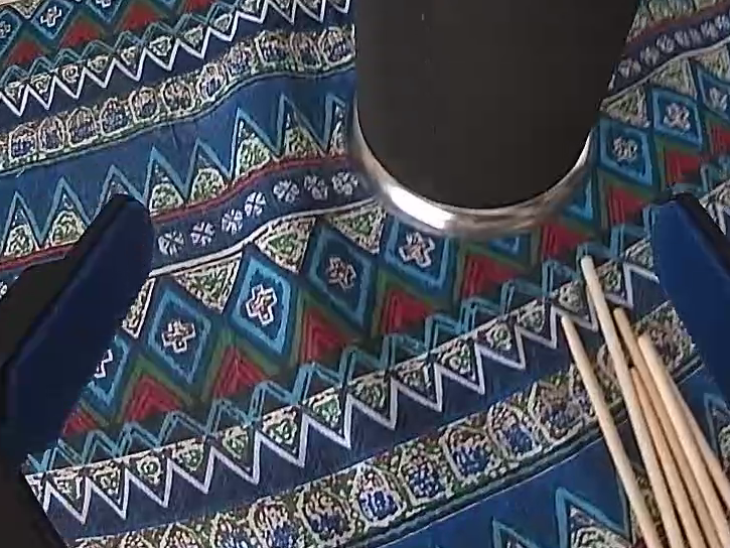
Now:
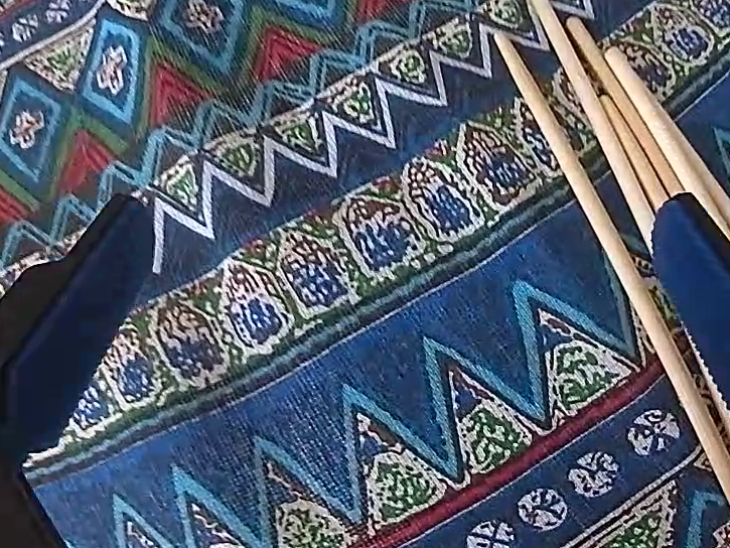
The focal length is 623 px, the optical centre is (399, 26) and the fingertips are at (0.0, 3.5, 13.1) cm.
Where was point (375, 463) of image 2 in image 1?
out of view
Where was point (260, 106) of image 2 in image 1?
[387, 354]
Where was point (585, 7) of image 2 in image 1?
[628, 298]
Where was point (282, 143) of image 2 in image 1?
[403, 384]
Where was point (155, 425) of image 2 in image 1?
out of view
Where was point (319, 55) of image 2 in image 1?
[432, 319]
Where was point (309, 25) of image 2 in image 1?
[424, 292]
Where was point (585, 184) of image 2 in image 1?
[611, 426]
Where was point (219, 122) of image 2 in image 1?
[358, 365]
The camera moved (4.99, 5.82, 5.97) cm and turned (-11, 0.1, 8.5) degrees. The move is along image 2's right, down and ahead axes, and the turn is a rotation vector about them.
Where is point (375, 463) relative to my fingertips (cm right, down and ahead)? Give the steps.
Same point in image 1: out of view, so can't triangulate
Depth ≈ 11.8 cm
Right of the camera ≈ -0.6 cm
Down from the camera ≈ 10.1 cm
Offset = (right, down, depth) − fingertips = (-0.6, 10.1, 11.8) − (0.0, 3.5, 13.1) = (-0.6, 6.6, -1.3) cm
Would closing now pinch that exact spot? no
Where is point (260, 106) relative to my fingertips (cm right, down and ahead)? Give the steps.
Same point in image 1: (387, 354)
Lens distortion: large, but it has little effect on this depth
Corrected for the turn = (387, 354) rotated by (11, -0.1, -8.5) degrees = (423, 212)
Disparity in x = 423 − 260 = 163 px
Pixels from centre = 423 − 399 = 24 px
Depth = (focal length × move right − pixels from centre × move ahead) ÷ disparity = (623 × 4.99 − 24 × 5.97) ÷ 163 = (3108.77 − 143.28) ÷ 163 = 2965.49 ÷ 163 = 18.2 cm
Right of the camera ≈ -4.2 cm
Down from the camera ≈ 2.4 cm
Offset = (right, down, depth) − fingertips = (-4.2, 2.4, 18.2) − (0.0, 3.5, 13.1) = (-4.2, -1.1, 5.1) cm
Would closing now pinch that exact spot? no
